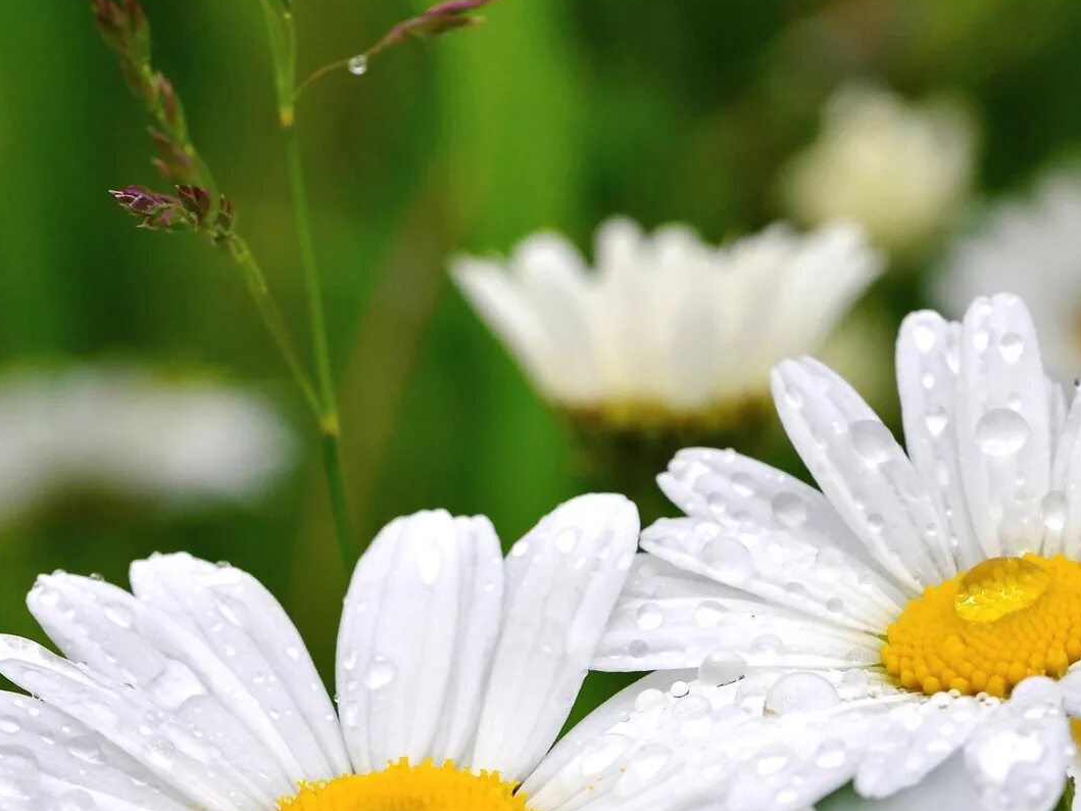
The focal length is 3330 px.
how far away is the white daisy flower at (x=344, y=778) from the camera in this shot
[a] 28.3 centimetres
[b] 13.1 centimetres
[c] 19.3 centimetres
c
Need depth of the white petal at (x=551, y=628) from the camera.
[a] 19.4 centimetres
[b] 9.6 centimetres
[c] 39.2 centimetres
a
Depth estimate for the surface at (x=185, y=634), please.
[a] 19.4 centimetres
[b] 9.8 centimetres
a
